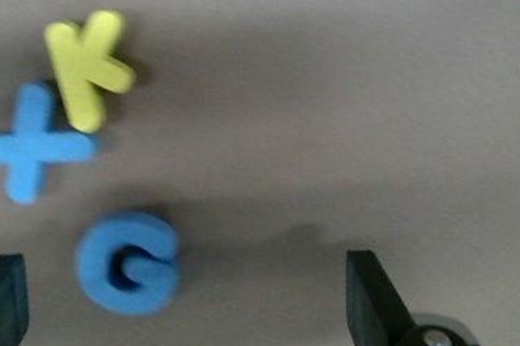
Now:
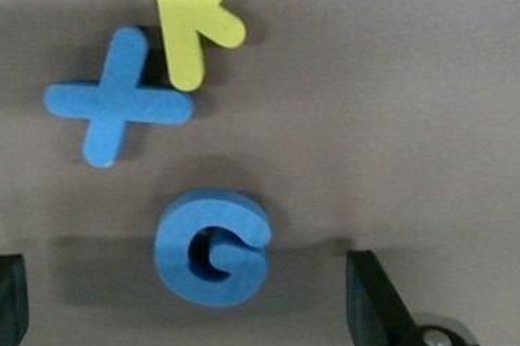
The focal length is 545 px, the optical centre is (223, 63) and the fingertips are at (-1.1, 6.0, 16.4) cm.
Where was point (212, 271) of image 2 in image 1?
[129, 283]
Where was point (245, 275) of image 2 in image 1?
[159, 285]
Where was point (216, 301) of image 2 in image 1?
[137, 309]
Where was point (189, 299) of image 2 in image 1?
[112, 308]
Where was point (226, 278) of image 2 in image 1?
[141, 288]
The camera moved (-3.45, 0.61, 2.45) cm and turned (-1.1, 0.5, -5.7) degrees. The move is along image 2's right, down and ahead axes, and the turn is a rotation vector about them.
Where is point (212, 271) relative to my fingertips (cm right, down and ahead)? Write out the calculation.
Match in image 1: (129, 283)
Lens distortion: small
Corrected for the turn = (129, 283) rotated by (1.1, -0.5, 5.7) degrees = (104, 261)
Parallax in x = 104 - 212 = -108 px
Pixels from centre = 104 - 223 = -119 px
Depth = (focal length · move right - pixels from centre · move ahead) / parallax = (545 · (-3.45) - (-119) · 2.45) / (-108) = (-1880.25 - (-291.55)) / (-108) = -1588.7 / (-108) = 14.7 cm
Right of the camera = (x - centre x) · depth / focal length = (212 - 223) · 14.7 / 545 = -0.3 cm
Down from the camera = (y - centre y) · depth / focal length = (271 - 63) · 14.7 / 545 = 5.6 cm
From the fingertips = (right, down, depth) - fingertips = (-0.3, 5.6, 14.7) - (-1.1, 6.0, 16.4) = (0.8, -0.4, -1.7) cm
Would closing now pinch that exact spot? yes
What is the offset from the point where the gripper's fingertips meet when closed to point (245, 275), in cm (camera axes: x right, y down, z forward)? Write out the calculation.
Match in image 1: (159, 285)
Lens distortion: small
Corrected for the turn = (159, 285) rotated by (1.1, -0.5, 5.7) degrees = (134, 266)
Parallax in x = 134 - 245 = -111 px
Pixels from centre = 134 - 223 = -89 px
Depth = (focal length · move right - pixels from centre · move ahead) / parallax = (545 · (-3.45) - (-89) · 2.45) / (-111) = (-1880.25 - (-218.05)) / (-111) = -1662.2 / (-111) = 15.0 cm
Right of the camera = (x - centre x) · depth / focal length = (245 - 223) · 15.0 / 545 = 0.6 cm
Down from the camera = (y - centre y) · depth / focal length = (275 - 63) · 15.0 / 545 = 5.8 cm
From the fingertips = (right, down, depth) - fingertips = (0.6, 5.8, 15.0) - (-1.1, 6.0, 16.4) = (1.7, -0.2, -1.4) cm
Would closing now pinch that exact spot? yes
